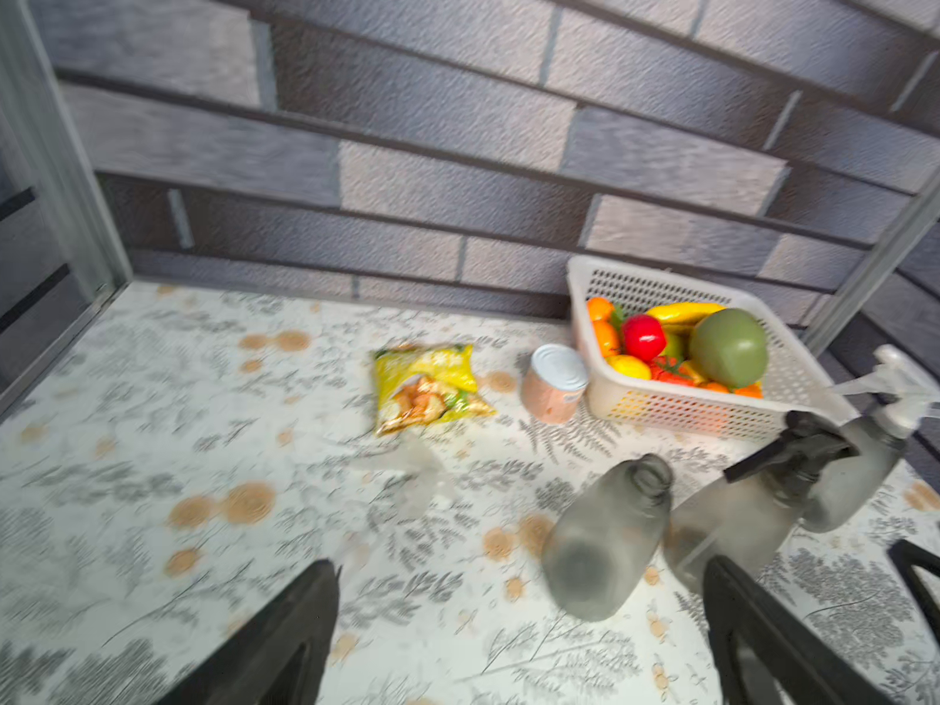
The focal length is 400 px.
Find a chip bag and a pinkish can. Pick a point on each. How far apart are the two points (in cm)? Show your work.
Chip bag: at (425, 380), depth ≈ 43.4 cm
Pinkish can: at (554, 383), depth ≈ 46.2 cm
Difference in the image plane ≈ 14.4 cm
Depth difference = 46.2 - 43.4 = 2.8 cm
Distance = sqrt(difference in the image plane^2 + depth difference^2) = sqrt(14.4^2 + 2.8^2) = 14.7 cm
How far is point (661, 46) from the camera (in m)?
0.481
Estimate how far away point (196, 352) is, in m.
0.443
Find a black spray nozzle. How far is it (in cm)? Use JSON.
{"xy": [809, 444], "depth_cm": 27.3}
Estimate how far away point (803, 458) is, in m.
0.294
